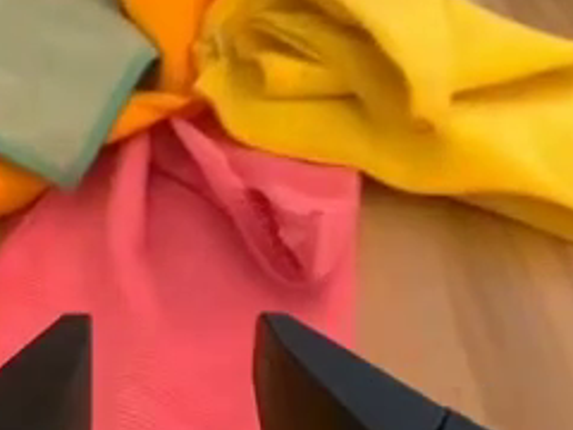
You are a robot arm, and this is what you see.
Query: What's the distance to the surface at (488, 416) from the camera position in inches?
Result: 10.8
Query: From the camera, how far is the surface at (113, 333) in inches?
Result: 10.4
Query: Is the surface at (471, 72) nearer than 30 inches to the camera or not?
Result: Yes
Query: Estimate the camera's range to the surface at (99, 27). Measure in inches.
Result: 12.9
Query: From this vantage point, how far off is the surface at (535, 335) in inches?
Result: 12.0
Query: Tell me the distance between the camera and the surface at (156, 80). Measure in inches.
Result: 13.1
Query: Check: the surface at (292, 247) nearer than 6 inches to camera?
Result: No
